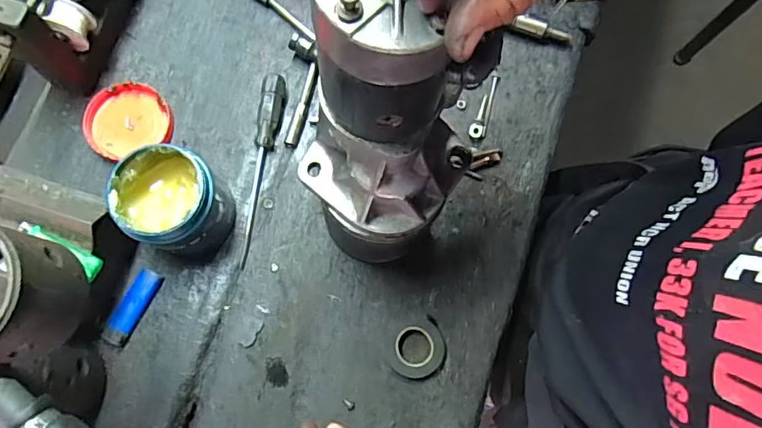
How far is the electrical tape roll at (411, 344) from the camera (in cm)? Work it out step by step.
Edge pixels: (414, 317), (415, 380)
Actual span ≈ 6.4 cm
Span in pixels = √((415 - 414)² + (380 - 317)²) = 63 px
Focal length ≈ 500 px
Distance from the camera = focal length × actual span / span in pixels = 500 × 6.4 / 63 = 50.8 cm
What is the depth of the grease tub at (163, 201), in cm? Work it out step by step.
Edge pixels: (106, 203), (235, 203)
Actual span ≈ 12.6 cm
Span in pixels = 235 - 106 = 129 px
Distance from the camera = focal length × actual span / span in pixels = 500 × 12.6 / 129 = 48.8 cm
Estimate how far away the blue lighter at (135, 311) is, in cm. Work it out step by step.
Edge pixels: (153, 270), (109, 344)
Actual span ≈ 8.8 cm
Span in pixels = √((153 - 109)² + (344 - 270)²) = 86 px
Distance from the camera = focal length × actual span / span in pixels = 500 × 8.8 / 86 = 51.2 cm
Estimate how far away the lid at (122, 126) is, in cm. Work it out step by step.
Edge pixels: (83, 136), (168, 105)
Actual span ≈ 10.1 cm
Span in pixels = √((168 - 83)² + (136 - 105)²) = 90 px
Distance from the camera = focal length × actual span / span in pixels = 500 × 10.1 / 90 = 56.1 cm
